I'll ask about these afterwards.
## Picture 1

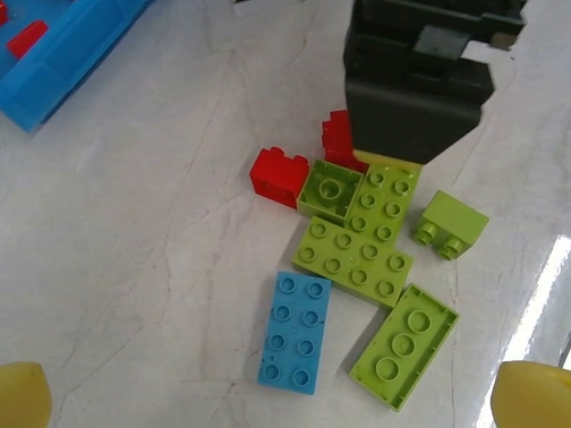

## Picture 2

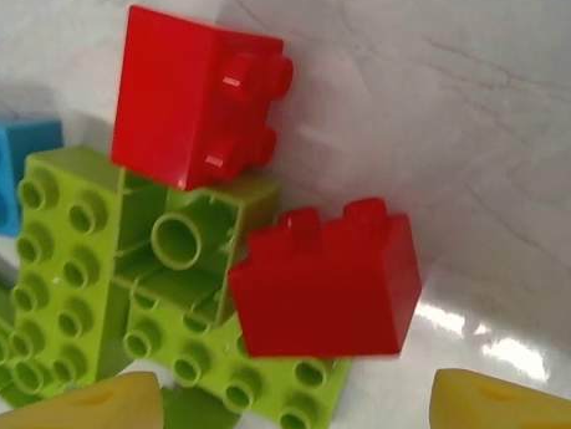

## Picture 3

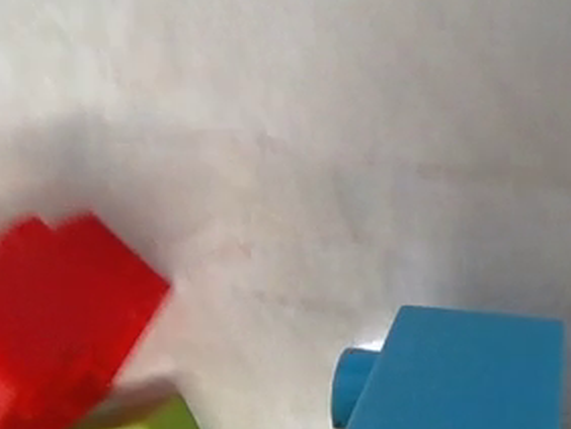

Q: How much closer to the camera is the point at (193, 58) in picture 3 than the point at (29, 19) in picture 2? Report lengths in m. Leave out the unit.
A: 0.025
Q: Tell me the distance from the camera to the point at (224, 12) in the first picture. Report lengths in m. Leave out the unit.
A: 0.349
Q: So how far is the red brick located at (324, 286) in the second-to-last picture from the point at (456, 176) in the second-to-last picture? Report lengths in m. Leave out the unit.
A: 0.040
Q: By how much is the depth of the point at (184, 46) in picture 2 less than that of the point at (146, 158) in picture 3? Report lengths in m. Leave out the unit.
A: 0.035
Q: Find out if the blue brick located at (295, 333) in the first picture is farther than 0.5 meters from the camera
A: no
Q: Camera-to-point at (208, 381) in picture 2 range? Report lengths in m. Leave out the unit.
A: 0.134
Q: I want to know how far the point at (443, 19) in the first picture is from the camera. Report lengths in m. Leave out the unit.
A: 0.163
